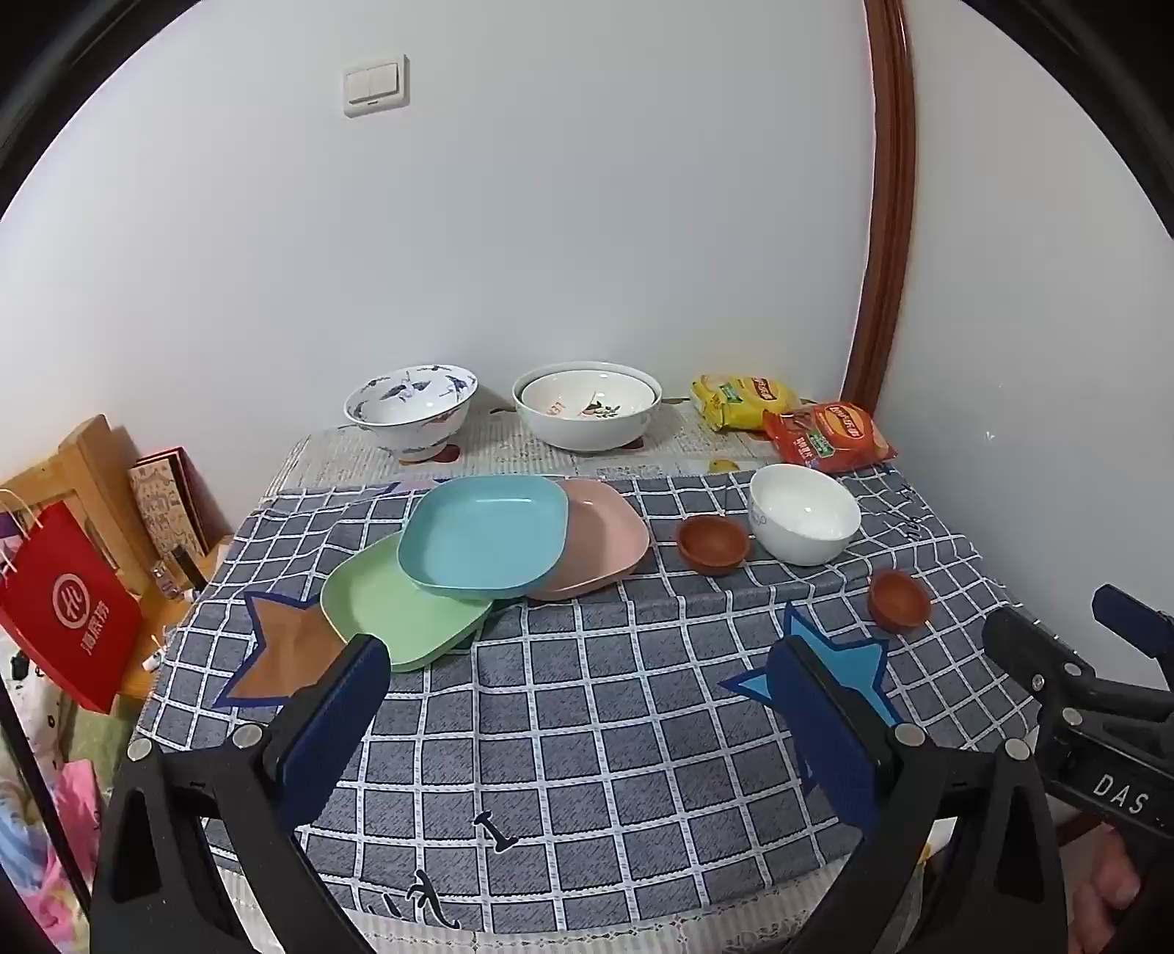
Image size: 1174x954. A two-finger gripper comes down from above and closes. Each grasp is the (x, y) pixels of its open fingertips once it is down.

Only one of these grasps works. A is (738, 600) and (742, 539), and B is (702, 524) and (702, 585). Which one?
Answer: B

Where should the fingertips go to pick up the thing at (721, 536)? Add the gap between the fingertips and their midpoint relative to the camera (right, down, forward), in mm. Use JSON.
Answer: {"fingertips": [[667, 538], [742, 581]], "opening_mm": 87, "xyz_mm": [118, 46, 417]}

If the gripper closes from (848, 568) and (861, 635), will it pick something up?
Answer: No

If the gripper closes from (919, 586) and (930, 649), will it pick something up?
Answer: No

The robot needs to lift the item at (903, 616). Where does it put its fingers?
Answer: [[860, 583], [925, 634]]

